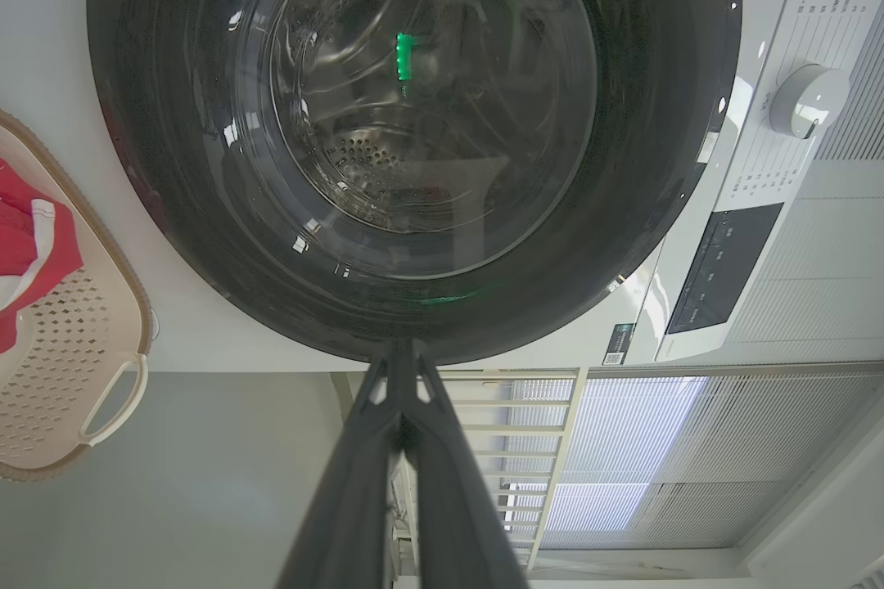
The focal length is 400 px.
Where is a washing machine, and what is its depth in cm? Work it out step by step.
Position in the image: (450, 173)
Edges: (131, 184), (799, 184)
Size in pixels = 799 - 131 = 668 px
Real size: about 67.3 cm
Depth = focal length * real size / size in pixels = 400 * 67.3 / 668 = 40.3 cm
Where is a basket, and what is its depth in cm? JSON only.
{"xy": [2, 420], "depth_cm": 39.5}
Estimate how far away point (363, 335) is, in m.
0.440
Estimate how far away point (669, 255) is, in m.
0.451
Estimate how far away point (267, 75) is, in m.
0.360
